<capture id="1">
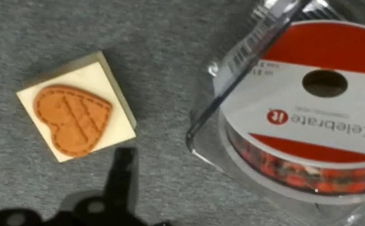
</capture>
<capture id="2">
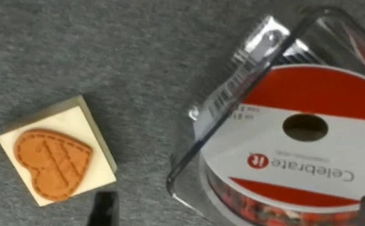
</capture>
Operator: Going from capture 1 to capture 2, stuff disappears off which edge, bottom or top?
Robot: bottom
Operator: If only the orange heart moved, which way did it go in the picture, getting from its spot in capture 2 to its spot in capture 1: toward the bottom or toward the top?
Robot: toward the top
